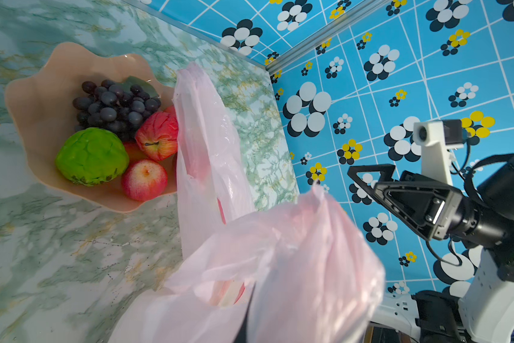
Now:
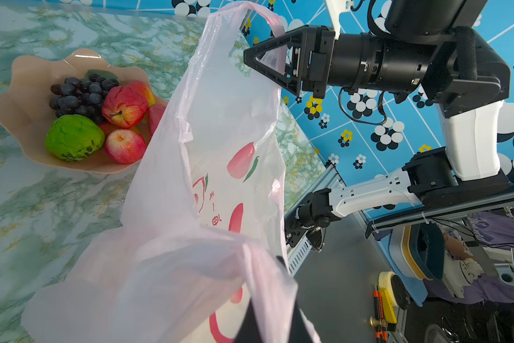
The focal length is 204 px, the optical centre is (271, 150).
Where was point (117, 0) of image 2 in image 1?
[175, 11]
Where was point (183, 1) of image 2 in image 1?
[232, 35]
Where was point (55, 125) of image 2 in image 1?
[79, 139]
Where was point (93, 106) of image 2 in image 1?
[126, 123]
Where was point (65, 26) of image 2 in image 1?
[117, 18]
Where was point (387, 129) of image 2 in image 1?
[380, 223]
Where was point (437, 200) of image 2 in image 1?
[446, 342]
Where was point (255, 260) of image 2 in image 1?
moved
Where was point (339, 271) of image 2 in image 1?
out of view
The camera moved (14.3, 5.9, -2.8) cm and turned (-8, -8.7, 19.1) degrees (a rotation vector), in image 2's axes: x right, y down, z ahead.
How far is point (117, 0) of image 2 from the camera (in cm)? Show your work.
Match in image 1: (175, 11)
Lens distortion: small, but non-square pixels can throw off triangulation
Estimated depth ≈ 57.3 cm
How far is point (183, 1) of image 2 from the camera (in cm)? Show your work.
Match in image 1: (232, 35)
Lens distortion: small, but non-square pixels can throw off triangulation
Estimated depth ≈ 69.1 cm
